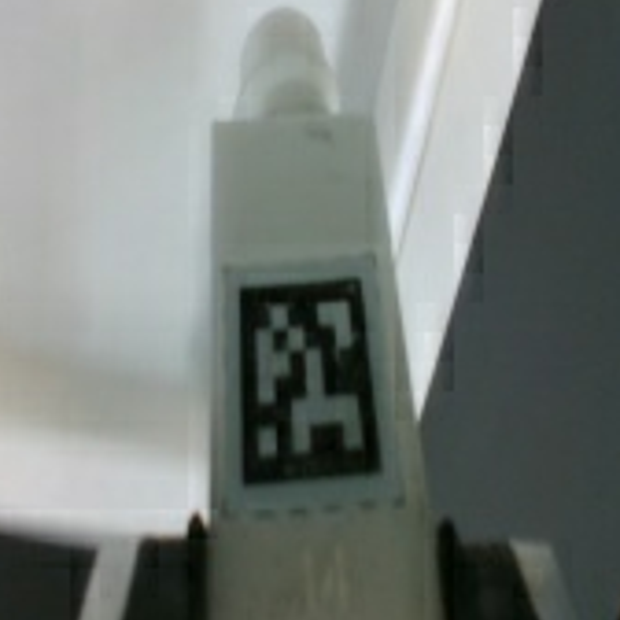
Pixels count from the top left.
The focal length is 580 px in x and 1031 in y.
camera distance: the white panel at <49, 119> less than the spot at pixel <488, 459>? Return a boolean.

True

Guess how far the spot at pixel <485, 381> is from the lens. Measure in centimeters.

24.3 centimeters

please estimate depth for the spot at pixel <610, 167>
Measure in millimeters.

212 millimeters

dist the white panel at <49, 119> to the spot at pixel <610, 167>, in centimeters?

19.2 centimeters

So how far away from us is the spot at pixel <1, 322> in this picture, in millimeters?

205 millimeters

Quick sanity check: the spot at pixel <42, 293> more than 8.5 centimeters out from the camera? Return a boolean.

True

